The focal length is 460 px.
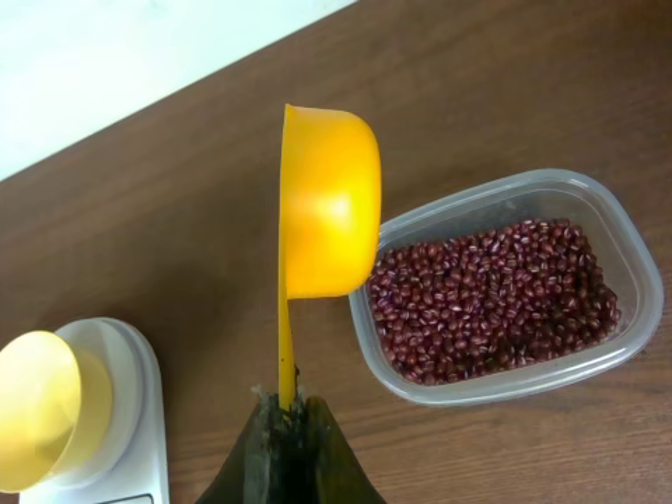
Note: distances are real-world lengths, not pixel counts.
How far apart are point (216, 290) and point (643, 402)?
327mm

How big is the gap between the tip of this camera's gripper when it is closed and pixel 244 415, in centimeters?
29.6

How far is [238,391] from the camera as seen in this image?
1.224ft

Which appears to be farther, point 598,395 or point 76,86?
point 76,86

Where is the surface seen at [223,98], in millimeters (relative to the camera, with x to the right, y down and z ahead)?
(-126, -171, 496)

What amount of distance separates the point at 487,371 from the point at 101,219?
43.2cm

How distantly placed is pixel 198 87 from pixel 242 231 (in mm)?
206

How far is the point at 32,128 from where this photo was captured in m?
0.521

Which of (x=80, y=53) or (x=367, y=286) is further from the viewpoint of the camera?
(x=80, y=53)

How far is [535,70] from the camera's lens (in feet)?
1.270

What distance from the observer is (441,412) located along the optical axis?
0.321 meters

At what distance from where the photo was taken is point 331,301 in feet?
1.232

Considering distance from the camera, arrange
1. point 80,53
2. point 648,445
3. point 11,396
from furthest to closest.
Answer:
point 80,53
point 11,396
point 648,445

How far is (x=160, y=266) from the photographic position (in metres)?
0.445

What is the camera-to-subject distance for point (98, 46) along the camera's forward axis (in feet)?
1.479

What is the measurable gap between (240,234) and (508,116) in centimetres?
25.4

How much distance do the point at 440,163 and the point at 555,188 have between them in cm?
12.1

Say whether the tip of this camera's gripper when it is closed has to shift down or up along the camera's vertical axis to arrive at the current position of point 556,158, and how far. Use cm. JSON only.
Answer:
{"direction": "up", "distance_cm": 10.5}

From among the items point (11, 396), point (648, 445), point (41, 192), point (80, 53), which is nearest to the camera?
point (648, 445)

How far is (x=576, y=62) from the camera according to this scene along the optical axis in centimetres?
37.8

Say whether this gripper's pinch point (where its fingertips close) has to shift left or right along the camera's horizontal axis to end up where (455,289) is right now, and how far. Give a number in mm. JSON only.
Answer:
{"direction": "right", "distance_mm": 84}

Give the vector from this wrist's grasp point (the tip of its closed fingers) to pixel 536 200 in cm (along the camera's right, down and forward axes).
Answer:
(13.2, -6.7, 19.8)

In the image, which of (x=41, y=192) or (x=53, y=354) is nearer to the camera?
(x=53, y=354)

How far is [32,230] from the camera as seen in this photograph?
53.0cm

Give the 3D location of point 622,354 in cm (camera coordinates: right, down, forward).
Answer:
(14.2, 5.1, 23.7)

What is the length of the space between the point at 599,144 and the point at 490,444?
0.754 feet

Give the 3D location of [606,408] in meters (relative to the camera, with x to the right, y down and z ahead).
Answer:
(0.167, 0.097, 0.293)
